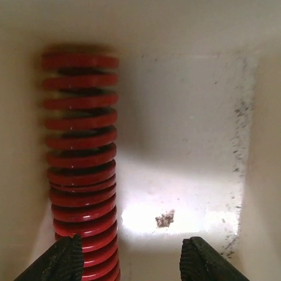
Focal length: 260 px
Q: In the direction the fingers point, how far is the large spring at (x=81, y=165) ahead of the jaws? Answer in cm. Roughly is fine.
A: around 2 cm
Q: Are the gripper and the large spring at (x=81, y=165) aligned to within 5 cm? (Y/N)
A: Y
